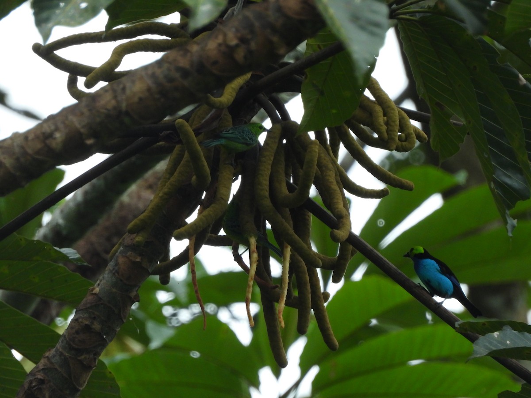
**From the camera, how far is the hanging green catkin at (267,202)?
1: 2.6 m 2: 1.2 m**
2

**Does a 0.03 m opening suffice to grasp the hanging green catkin at (267,202) across its width?
1: No 2: Yes**
2

